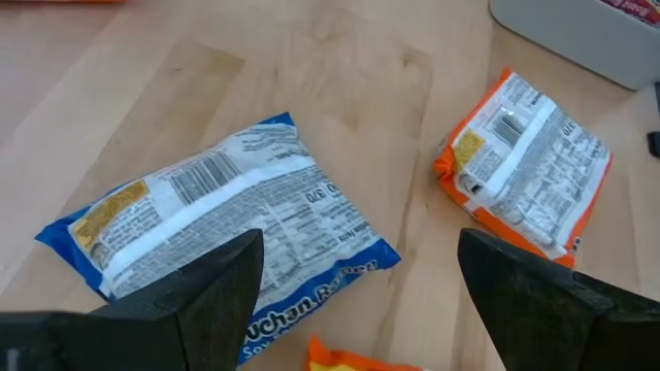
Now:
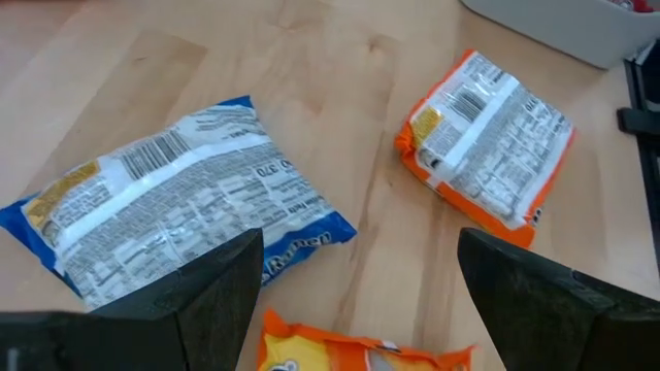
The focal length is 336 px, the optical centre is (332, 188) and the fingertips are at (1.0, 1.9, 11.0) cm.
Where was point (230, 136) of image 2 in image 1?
[276, 157]
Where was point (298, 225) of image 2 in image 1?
[348, 253]
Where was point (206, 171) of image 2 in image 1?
[258, 197]
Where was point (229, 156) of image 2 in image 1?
[278, 180]
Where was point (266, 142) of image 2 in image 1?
[311, 165]
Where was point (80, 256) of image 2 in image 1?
[132, 281]
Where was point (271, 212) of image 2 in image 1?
[324, 241]
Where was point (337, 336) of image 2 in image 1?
[379, 364]
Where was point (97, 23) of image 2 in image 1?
[133, 31]
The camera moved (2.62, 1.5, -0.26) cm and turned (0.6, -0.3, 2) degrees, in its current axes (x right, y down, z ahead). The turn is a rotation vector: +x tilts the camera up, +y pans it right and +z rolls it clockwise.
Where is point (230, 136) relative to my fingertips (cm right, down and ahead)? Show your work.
Same point in image 1: (276, 157)
Lens distortion: small
With the camera's turn undone = (276, 157) rotated by (-0.6, 0.3, -2) degrees = (277, 163)
Shift in x = 277 - 230 = 47 px
Pixels from centre = 277 - 332 = -55 px
Depth = (focal length * move right - pixels from centre * move ahead) / shift = (336 * 2.62 - (-55) * (-0.26)) / 47 = (880.32 - 14.3) / 47 = 866.02 / 47 = 18.4 cm
Right of the camera = (x - centre x) * depth / focal length = (230 - 332) * 18.4 / 336 = -5.6 cm
Down from the camera = (y - centre y) * depth / focal length = (136 - 188) * 18.4 / 336 = -2.8 cm
Offset = (right, down, depth) - fingertips = (-5.6, -2.8, 18.4) - (1.0, 1.9, 11.0) = (-6.6, -4.7, 7.4) cm
Between the fingers? no
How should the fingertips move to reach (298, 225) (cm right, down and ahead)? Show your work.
Same point in image 1: (348, 253)
Lens distortion: small
With the camera's turn undone = (348, 253) rotated by (-0.6, 0.3, -2) degrees = (352, 256)
Shift in x = 352 - 298 = 54 px
Pixels from centre = 352 - 332 = 20 px
Depth = (focal length * move right - pixels from centre * move ahead) / shift = (336 * 2.62 - 20 * (-0.26)) / 54 = (880.32 - (-5.2)) / 54 = 885.52 / 54 = 16.4 cm
Right of the camera = (x - centre x) * depth / focal length = (298 - 332) * 16.4 / 336 = -1.7 cm
Down from the camera = (y - centre y) * depth / focal length = (225 - 188) * 16.4 / 336 = 1.8 cm
Offset = (right, down, depth) - fingertips = (-1.7, 1.8, 16.4) - (1.0, 1.9, 11.0) = (-2.7, -0.1, 5.4) cm
Between the fingers? no
